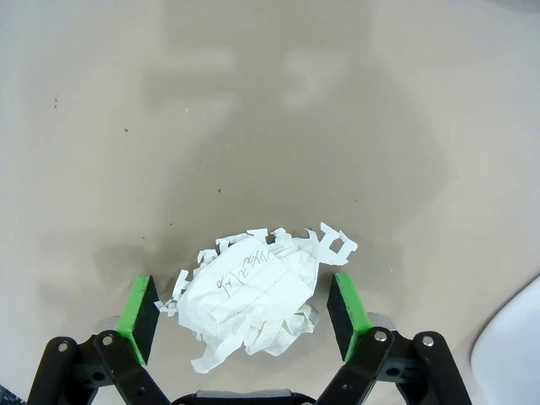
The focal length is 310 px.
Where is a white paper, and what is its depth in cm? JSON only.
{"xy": [246, 295], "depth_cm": 11.7}
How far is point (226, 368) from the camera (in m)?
0.175
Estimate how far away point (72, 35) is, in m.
0.090
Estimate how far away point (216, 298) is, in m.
0.117
